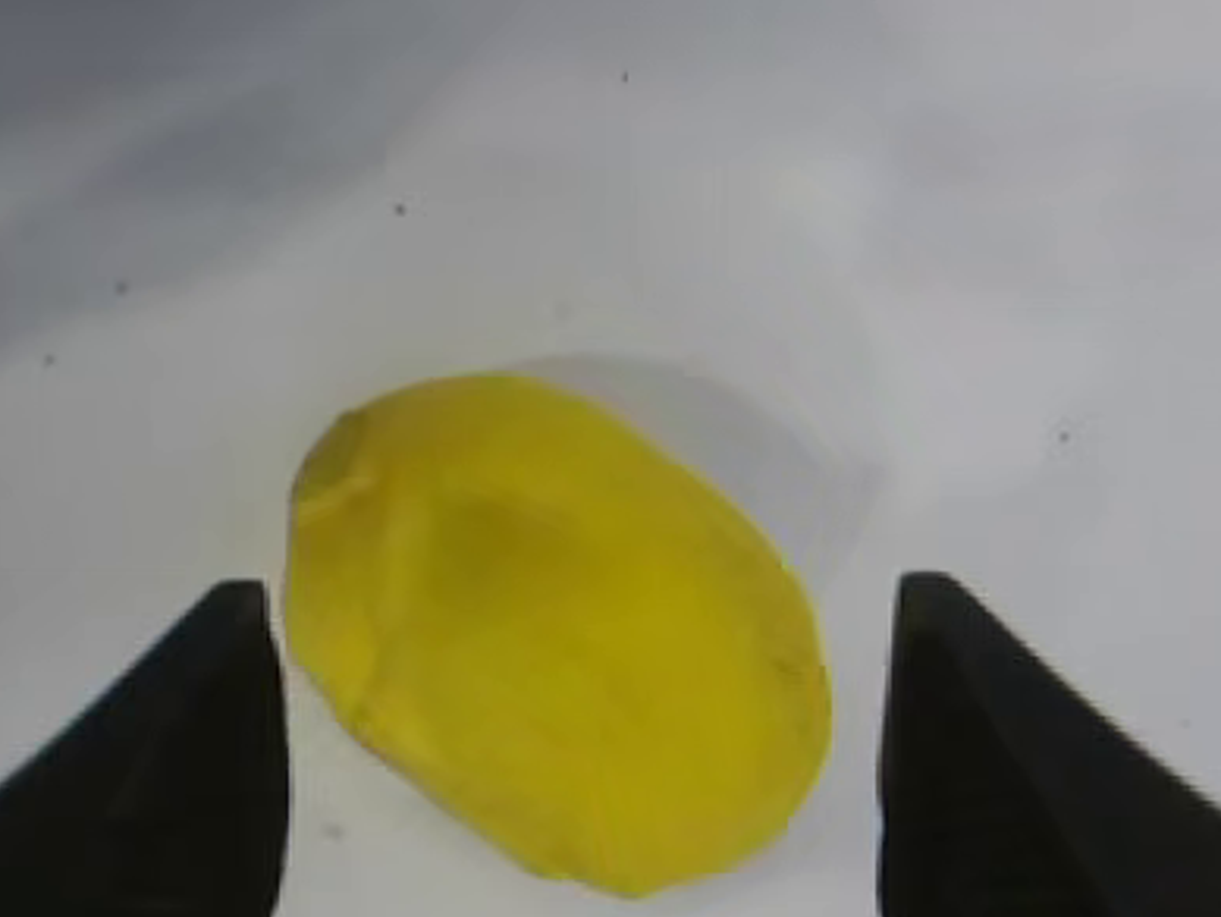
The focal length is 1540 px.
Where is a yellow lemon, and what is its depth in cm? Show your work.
Pixel: (535, 610)
Edges: (311, 451), (795, 805)
Apparent size = √((795 − 311)² + (805 − 451)²) = 600 px
Real size ≈ 6.8 cm
Distance from the camera = focal length × real size ÷ apparent size = 1540 × 6.8 ÷ 600 = 17.5 cm
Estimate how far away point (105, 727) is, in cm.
9.3
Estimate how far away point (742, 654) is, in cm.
17.2
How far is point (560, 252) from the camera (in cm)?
19.7
